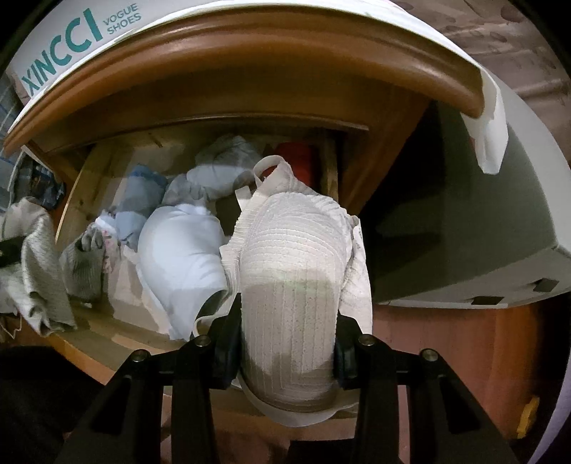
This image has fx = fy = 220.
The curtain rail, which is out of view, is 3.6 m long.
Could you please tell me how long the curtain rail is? 3.6 m
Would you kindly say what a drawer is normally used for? It is normally used for storing things such as clothes.
Seen from the camera, which is farther off, pixel [173, 201] or pixel [357, 137]? It would be pixel [173, 201].
Tell me the distance from the viewpoint to pixel [288, 268]. Answer in centimeters. About 9 centimeters from the camera.
From where this photo was taken, how far away is the spot @ [293, 257]? Answer in centimeters. Looks like 9 centimeters.
Check whether the distance from the camera to pixel [230, 353] is below 4 centimeters. no
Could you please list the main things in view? Wooden drawer, folded fabric items, black grippers, grey box-like object, white cloth with lettering
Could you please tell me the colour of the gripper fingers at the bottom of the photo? Black
